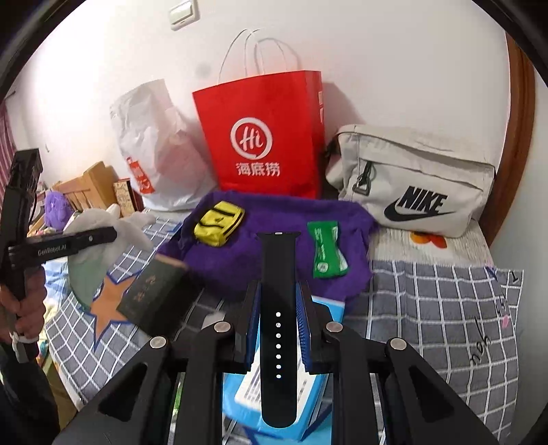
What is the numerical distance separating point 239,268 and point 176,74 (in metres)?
0.532

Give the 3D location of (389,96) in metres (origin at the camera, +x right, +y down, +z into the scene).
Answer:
(0.230, -0.282, 0.322)

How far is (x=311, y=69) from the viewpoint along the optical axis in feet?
1.105

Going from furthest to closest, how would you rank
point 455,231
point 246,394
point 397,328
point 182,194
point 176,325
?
point 182,194 > point 455,231 > point 176,325 > point 397,328 > point 246,394

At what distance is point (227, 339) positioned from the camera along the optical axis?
0.071 meters

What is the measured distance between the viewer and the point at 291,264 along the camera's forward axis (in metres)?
0.126

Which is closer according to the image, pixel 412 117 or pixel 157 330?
pixel 157 330

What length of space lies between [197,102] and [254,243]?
1.008ft

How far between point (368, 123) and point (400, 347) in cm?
45.0

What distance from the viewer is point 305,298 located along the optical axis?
9.7 cm

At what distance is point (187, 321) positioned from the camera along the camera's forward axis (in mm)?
279

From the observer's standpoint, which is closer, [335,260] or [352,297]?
[352,297]

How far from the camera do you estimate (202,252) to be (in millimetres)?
372

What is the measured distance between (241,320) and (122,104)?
0.468 meters

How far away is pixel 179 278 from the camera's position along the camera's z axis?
273 millimetres

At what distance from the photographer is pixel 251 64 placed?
35.6cm

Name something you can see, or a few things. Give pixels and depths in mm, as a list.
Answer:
- blue box (317, 393): 152 mm
- dark green booklet (154, 294): 246 mm
- plush (102, 219): 189 mm
- black watch strap (277, 308): 109 mm
- towel (239, 259): 352 mm

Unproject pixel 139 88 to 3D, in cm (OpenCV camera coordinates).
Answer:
(-27.1, -28.2, 27.2)
